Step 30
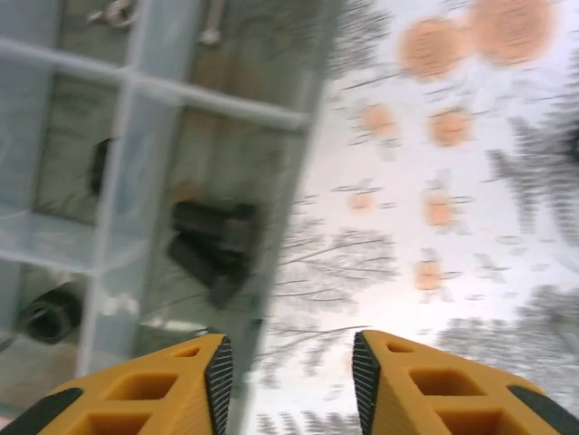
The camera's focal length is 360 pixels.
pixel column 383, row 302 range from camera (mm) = 194
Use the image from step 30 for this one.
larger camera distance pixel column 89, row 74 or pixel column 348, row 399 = pixel column 348, row 399
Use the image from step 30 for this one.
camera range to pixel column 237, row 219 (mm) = 163
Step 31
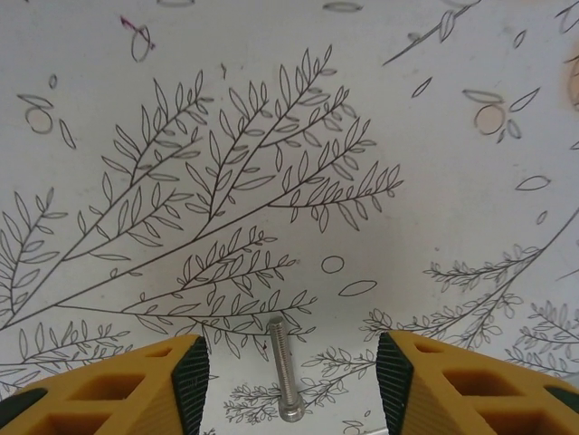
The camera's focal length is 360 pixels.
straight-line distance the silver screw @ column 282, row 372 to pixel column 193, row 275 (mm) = 41
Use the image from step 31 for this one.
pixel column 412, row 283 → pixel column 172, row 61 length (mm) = 87
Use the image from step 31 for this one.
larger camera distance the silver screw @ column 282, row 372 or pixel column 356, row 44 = silver screw @ column 282, row 372
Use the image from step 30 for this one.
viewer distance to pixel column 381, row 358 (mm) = 73
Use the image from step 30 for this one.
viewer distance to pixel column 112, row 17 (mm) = 171
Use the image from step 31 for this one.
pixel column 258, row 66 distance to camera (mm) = 82
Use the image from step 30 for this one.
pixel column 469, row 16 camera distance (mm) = 172
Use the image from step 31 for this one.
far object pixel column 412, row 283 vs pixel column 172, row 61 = pixel column 412, row 283
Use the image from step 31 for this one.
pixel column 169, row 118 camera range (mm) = 85
